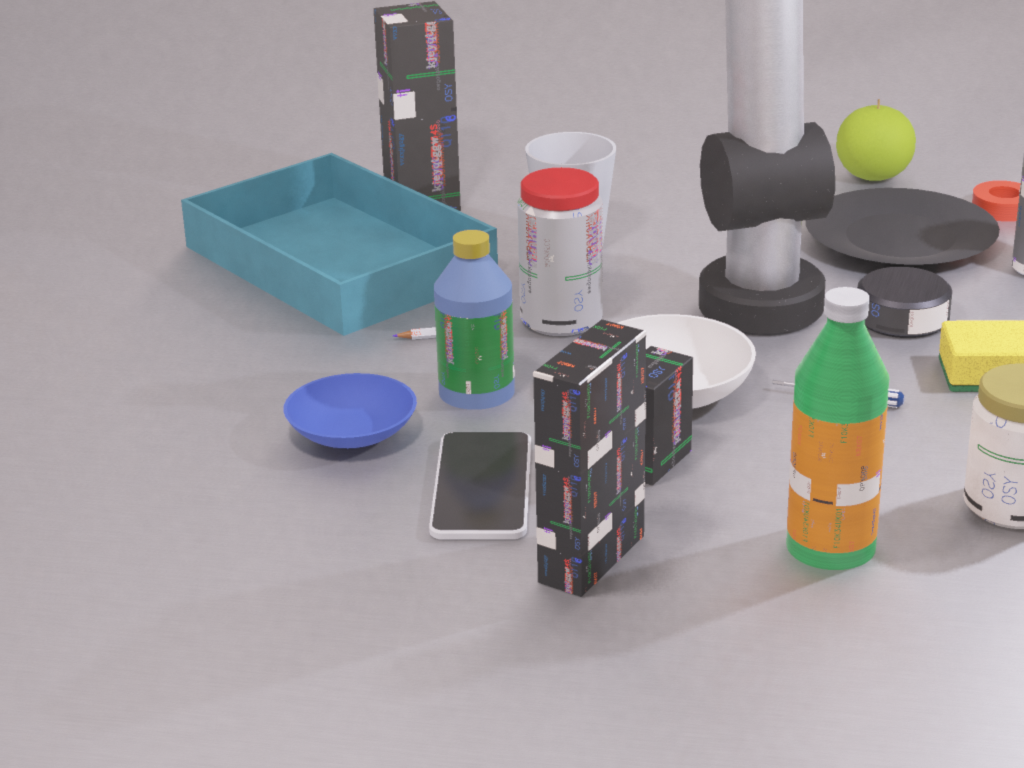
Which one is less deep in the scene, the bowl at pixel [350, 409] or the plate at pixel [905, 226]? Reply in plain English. The bowl is closer.
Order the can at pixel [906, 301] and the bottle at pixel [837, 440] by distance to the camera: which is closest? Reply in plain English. The bottle is closest.
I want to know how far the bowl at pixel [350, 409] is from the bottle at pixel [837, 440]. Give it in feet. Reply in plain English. That's roughly 1.5 ft.
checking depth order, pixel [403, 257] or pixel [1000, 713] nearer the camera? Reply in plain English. Pixel [1000, 713] is closest.
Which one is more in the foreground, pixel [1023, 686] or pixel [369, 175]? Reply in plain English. Pixel [1023, 686] is nearer the lens.
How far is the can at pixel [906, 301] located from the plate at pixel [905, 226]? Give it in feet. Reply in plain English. Approximately 0.8 ft.
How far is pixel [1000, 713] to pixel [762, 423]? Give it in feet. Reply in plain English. Looks like 1.3 ft.
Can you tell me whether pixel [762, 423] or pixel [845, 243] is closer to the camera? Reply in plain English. Closer: pixel [762, 423]
